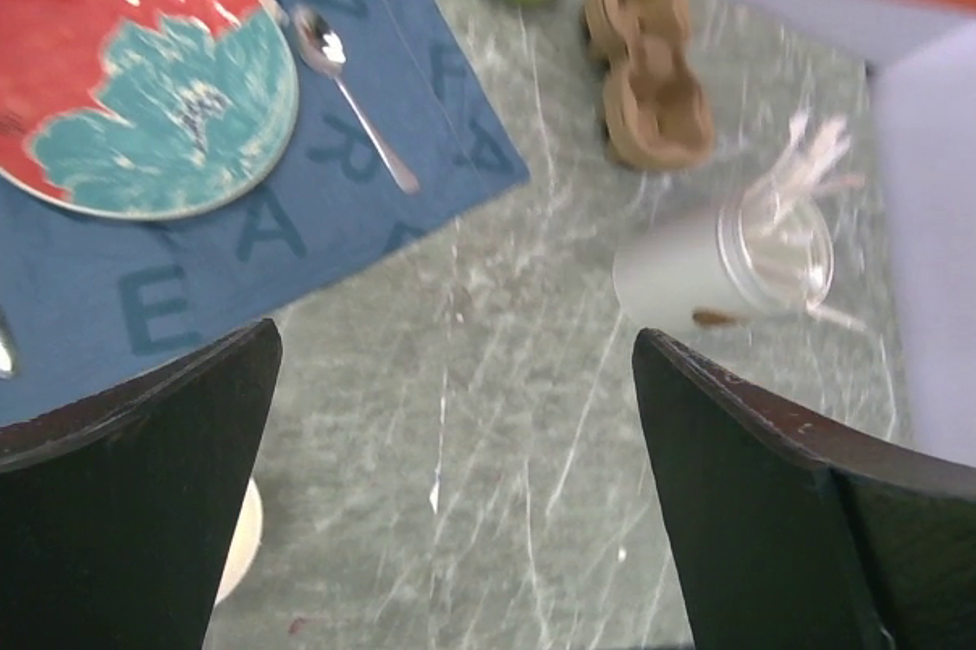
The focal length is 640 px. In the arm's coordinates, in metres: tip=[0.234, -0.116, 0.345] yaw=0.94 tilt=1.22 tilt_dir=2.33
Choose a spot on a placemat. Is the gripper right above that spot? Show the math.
Placemat: pixel (105, 301)
Going straight down, the gripper lands at: (248, 415)
Gap right in the picture ≈ -0.098 m
Gap up in the picture ≈ 0.067 m
Picture right, in the arm's axes = (cos(yaw), sin(yaw)) = (cos(0.94), sin(0.94)) = (0.590, 0.808)
Picture up, in the arm's axes = (-sin(yaw), cos(yaw)) = (-0.808, 0.590)
Move = gap right × picture right + gap up × picture up = -0.098 × (0.590, 0.808) + 0.067 × (-0.808, 0.590) = (-0.112, -0.040) m
Goal = tip + move = (0.234, -0.116) + (-0.112, -0.040) = (0.122, -0.156) m
Length of the move = √((-0.112)² + (-0.040)²) = 0.119 m
Lined up (within 0.02 m)? 0.119 ≥ 0.02, so no
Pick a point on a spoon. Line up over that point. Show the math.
Spoon: pixel (322, 50)
Going straight down, the gripper lands at: (248, 415)
Gap right in the picture ≈ 0.020 m
Gap up in the picture ≈ 0.285 m
Picture right, in the arm's axes = (cos(yaw), sin(yaw)) = (cos(0.94), sin(0.94)) = (0.590, 0.808)
Picture up, in the arm's axes = (-sin(yaw), cos(yaw)) = (-0.808, 0.590)
Move = gap right × picture right + gap up × picture up = 0.020 × (0.590, 0.808) + 0.285 × (-0.808, 0.590) = (-0.218, 0.184) m
Goal = tip + move = (0.234, -0.116) + (-0.218, 0.184) = (0.016, 0.068) m
Length of the move = √((-0.218)² + 0.184²) = 0.285 m
Lined up before moving (within 0.02 m)? 0.285 ≥ 0.02, so no
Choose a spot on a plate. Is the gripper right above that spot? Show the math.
Plate: pixel (131, 83)
Going straight down, the gripper lands at: (248, 415)
Gap right in the picture ≈ -0.107 m
Gap up in the picture ≈ 0.221 m
Picture right, in the arm's axes = (cos(yaw), sin(yaw)) = (cos(0.94), sin(0.94)) = (0.590, 0.808)
Picture up, in the arm's axes = (-sin(yaw), cos(yaw)) = (-0.808, 0.590)
Move = gap right × picture right + gap up × picture up = -0.107 × (0.590, 0.808) + 0.221 × (-0.808, 0.590) = (-0.242, 0.044) m
Goal = tip + move = (0.234, -0.116) + (-0.242, 0.044) = (-0.008, -0.072) m
Length of the move = √((-0.242)² + 0.044²) = 0.246 m
Lined up (within 0.02 m)? 0.246 ≥ 0.02, so no
